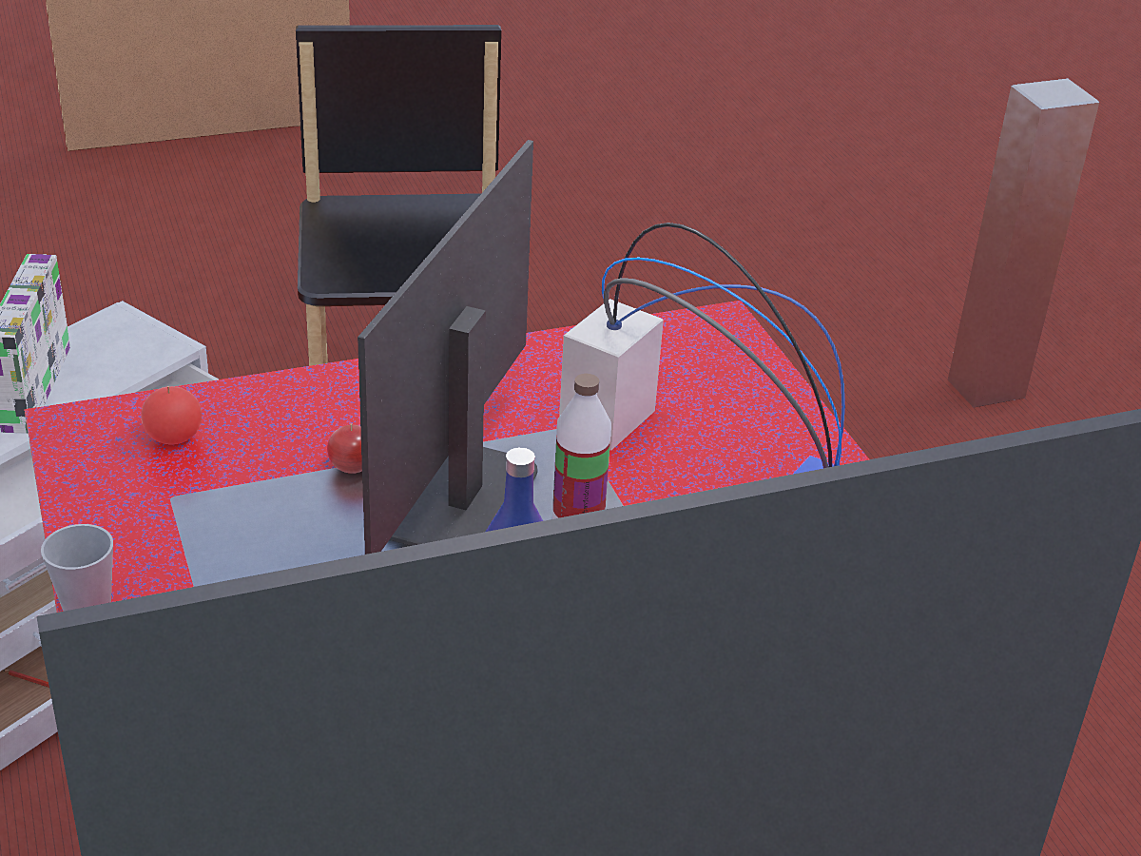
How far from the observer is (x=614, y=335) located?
222.8cm

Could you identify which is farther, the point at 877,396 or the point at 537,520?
the point at 877,396

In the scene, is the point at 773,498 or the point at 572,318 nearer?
the point at 773,498

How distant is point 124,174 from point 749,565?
136.76 inches

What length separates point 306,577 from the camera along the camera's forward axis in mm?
1411

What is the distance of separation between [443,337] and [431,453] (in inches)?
5.94

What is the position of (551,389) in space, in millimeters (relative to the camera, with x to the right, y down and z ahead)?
(-28, -55, 2394)

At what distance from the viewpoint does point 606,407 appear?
7.367 ft

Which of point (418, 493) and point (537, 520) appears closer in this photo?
point (537, 520)

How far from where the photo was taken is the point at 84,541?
197.7 centimetres

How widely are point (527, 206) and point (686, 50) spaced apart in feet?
11.487

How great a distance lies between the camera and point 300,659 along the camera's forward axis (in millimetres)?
1456

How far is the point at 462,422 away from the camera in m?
2.067

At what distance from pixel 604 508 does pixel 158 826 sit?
793 mm

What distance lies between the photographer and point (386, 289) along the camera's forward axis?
3341 mm

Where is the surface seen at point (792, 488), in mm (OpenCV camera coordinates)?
(205, 56, 1542)

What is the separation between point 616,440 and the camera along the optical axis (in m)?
2.282

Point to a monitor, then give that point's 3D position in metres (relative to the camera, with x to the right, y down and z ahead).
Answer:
(446, 373), at (-0.150, -0.066, 2.027)
